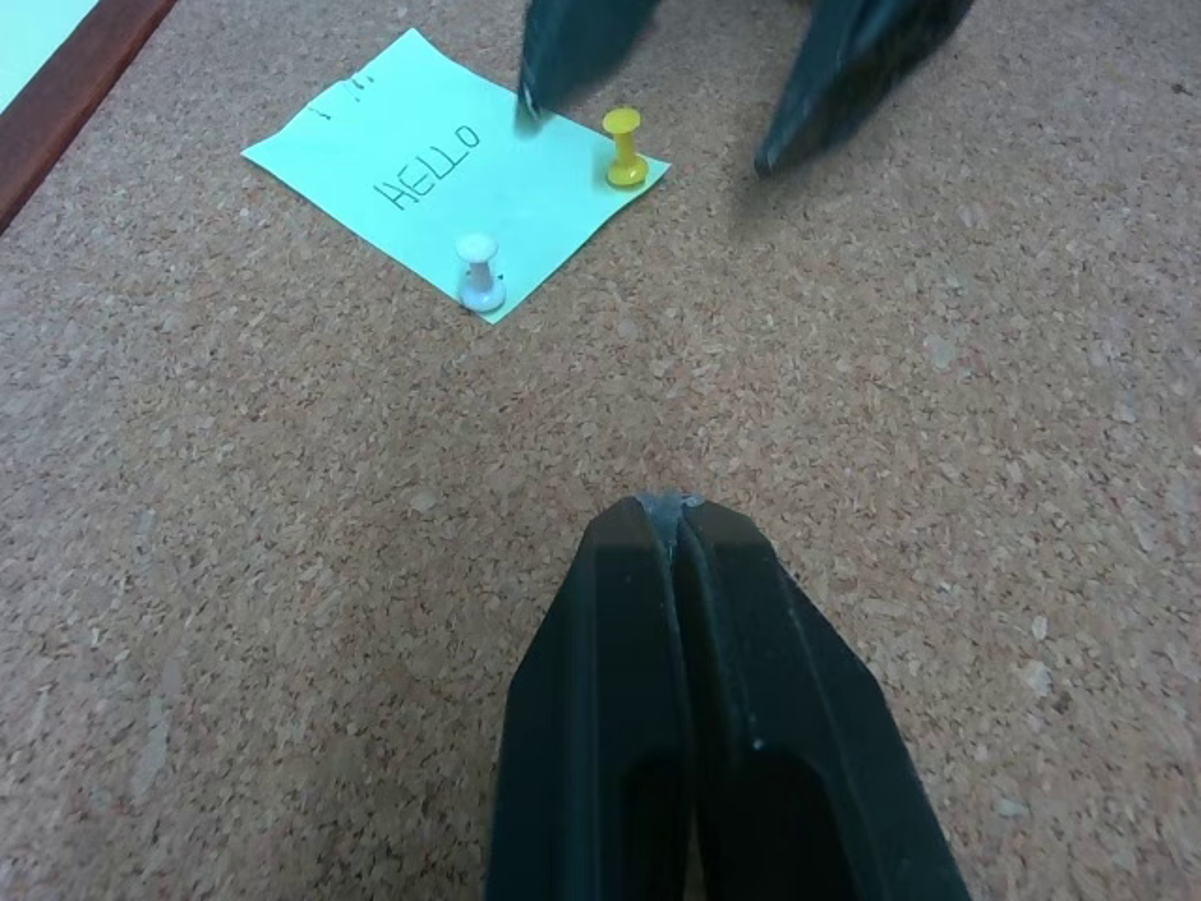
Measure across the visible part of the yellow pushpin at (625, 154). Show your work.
Physical size ≈ 1.5 cm
Edges: (622, 107), (628, 186)
Apparent size = √((628 − 622)² + (186 − 107)²) = 79 px
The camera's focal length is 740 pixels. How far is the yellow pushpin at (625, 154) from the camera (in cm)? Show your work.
Distance from the camera = focal length × physical size / apparent size = 740 × 1.5 / 79 = 14.1 cm
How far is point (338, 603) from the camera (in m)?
0.104
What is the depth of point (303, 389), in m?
0.123
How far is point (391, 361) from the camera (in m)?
0.126
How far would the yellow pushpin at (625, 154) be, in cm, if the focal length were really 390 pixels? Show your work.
Distance from the camera = focal length × physical size / apparent size = 390 × 1.5 / 79 = 7.4 cm
